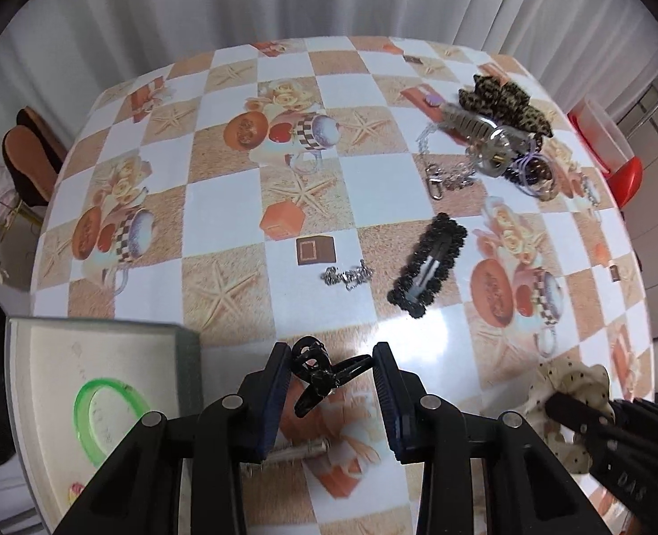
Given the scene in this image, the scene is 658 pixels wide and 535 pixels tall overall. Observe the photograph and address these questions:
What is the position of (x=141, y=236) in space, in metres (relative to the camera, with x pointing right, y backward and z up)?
(-0.151, -0.184, 0.027)

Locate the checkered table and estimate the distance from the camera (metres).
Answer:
(222,205), 0.196 metres

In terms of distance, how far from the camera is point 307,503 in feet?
0.429

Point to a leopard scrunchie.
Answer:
[504,100]

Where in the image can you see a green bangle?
(106, 413)

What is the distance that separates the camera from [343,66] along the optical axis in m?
0.268

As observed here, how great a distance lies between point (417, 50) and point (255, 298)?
1.324 ft

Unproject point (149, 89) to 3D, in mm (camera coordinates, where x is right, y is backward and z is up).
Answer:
(-238, -252, 239)

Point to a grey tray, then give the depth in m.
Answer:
[106,344], 0.150 m

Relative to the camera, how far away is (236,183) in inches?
8.00

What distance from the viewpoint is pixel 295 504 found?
0.130 meters

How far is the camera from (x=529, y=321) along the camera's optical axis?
0.177 meters

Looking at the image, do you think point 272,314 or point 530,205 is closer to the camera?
point 272,314

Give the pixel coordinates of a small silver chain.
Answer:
(347, 276)

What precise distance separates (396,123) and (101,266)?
294 millimetres

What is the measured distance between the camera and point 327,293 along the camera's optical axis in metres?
0.178

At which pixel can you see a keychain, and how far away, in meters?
[445,176], 0.216 meters

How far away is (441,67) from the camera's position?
0.941 feet

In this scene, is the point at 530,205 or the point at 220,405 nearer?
the point at 220,405

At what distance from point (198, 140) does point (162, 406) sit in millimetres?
225

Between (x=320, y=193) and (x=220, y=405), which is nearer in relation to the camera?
(x=220, y=405)

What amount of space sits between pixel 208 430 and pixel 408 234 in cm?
17.6

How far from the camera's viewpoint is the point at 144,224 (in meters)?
0.188
